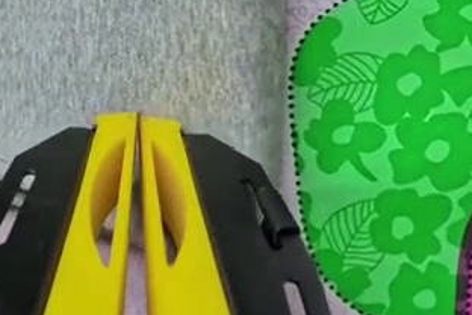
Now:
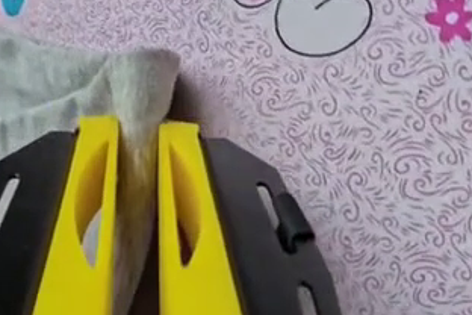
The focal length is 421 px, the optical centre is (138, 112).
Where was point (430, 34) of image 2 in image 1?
out of view
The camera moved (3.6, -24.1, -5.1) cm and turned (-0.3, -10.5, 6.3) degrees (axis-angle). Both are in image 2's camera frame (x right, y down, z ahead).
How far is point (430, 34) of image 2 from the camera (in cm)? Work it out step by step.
In image 1: out of view, so can't triangulate
Estimated depth: about 12.2 cm
